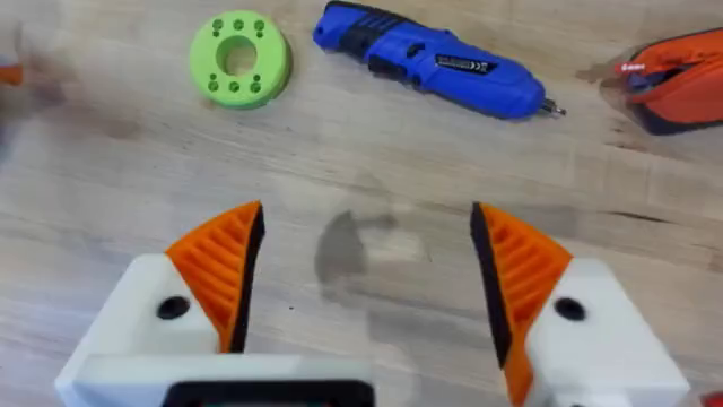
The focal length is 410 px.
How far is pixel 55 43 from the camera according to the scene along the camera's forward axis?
399mm

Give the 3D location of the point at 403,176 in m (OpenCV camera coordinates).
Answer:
(0.034, -0.019, 0.379)

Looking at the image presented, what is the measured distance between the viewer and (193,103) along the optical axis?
390 millimetres

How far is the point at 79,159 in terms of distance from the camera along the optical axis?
0.391 metres

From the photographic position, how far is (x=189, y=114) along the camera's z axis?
1.279ft

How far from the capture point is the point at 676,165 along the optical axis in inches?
14.60

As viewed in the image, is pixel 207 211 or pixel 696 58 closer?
pixel 696 58

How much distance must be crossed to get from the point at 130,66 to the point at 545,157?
0.399 metres

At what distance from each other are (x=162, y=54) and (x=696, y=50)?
449 millimetres

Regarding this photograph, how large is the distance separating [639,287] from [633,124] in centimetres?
14.6

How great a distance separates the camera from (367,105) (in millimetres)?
384

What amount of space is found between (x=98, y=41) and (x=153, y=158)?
12.9 cm

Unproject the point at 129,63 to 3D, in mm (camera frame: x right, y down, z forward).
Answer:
(-228, -128, 395)

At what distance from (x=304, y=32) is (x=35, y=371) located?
40.3 cm

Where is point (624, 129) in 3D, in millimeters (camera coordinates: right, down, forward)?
(234, -62, 374)

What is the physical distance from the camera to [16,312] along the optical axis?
0.385 meters

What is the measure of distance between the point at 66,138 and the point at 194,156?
127 millimetres

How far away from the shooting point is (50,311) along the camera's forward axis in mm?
384

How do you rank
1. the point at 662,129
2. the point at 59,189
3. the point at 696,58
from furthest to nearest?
1. the point at 59,189
2. the point at 662,129
3. the point at 696,58

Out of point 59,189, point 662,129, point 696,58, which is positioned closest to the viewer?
point 696,58

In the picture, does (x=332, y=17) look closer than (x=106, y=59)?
Yes

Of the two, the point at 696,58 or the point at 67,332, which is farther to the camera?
the point at 67,332

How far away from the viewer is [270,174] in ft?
1.258
